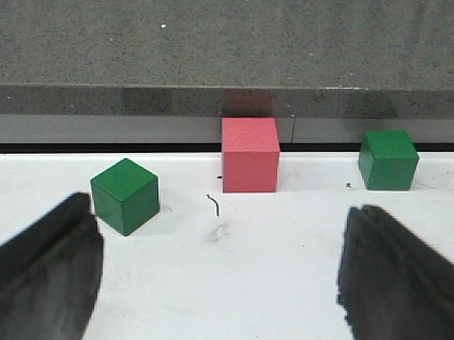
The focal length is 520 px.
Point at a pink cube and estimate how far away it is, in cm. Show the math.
Position in the image: (248, 138)
Endpoints: (250, 118), (250, 191)
Size in pixels = 191 − 118 = 73 px
Actual size ≈ 8.1 cm
Distance = focal length × actual size ÷ size in pixels = 520 × 8.1 ÷ 73 = 57.7 cm
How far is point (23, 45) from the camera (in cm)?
64.2
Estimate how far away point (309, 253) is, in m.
0.511
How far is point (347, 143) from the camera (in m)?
0.637
